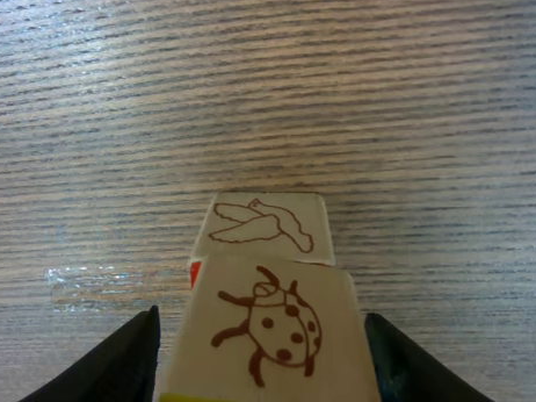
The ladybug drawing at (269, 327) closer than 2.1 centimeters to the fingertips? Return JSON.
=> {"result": false}
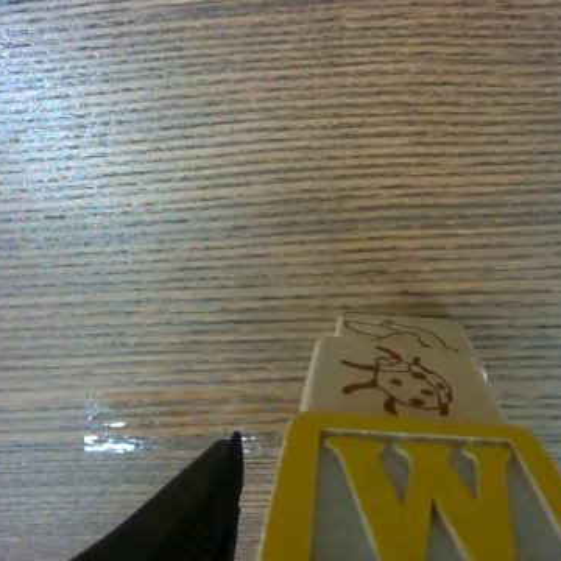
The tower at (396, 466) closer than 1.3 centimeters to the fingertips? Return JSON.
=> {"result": false}
